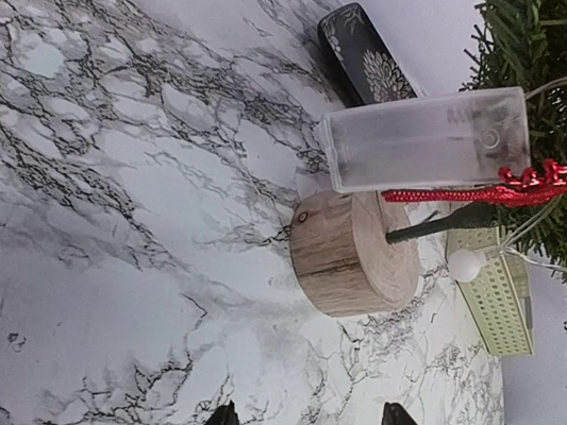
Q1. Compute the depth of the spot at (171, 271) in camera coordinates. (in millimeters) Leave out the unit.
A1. 168

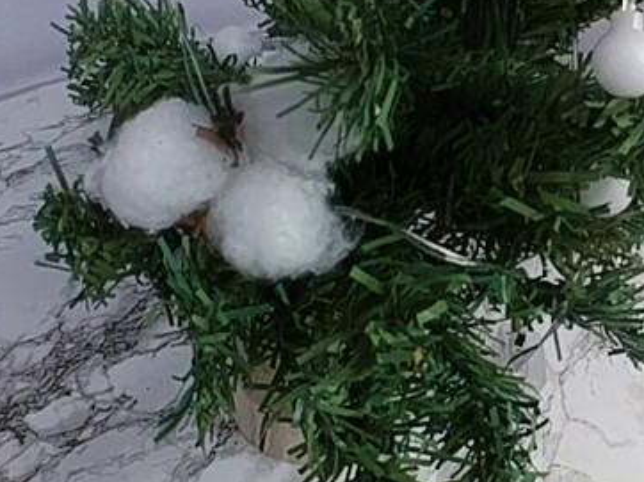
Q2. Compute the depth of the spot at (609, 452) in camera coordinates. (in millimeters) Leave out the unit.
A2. 358

